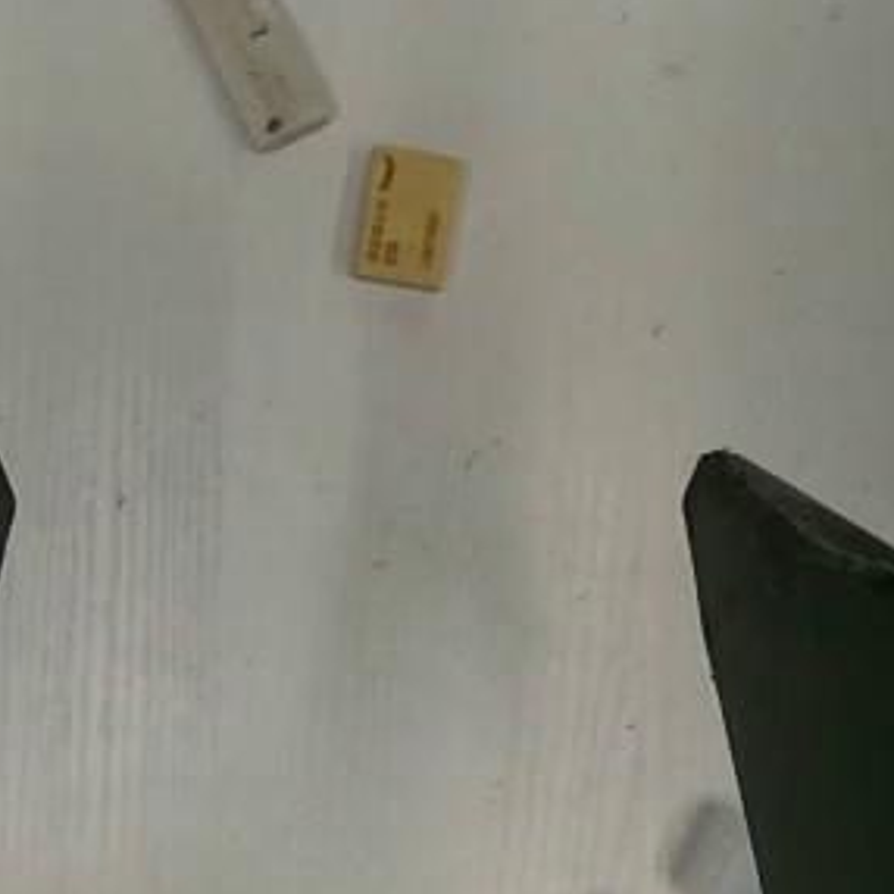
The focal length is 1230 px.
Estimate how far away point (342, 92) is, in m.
0.313
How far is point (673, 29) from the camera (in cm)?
31.4
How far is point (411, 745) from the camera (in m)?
0.295
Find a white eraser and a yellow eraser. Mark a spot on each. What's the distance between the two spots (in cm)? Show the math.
White eraser: pixel (248, 29), depth ~ 30.3 cm
Yellow eraser: pixel (414, 185), depth ~ 29.8 cm
Gap in the image plane ~ 5.7 cm
Depth gap = 30.3 - 29.8 = 0.5 cm
Total distance = sqrt(gap in the image plane**2 + depth gap**2) = sqrt(5.7**2 + 0.5**2) = 5.7 cm
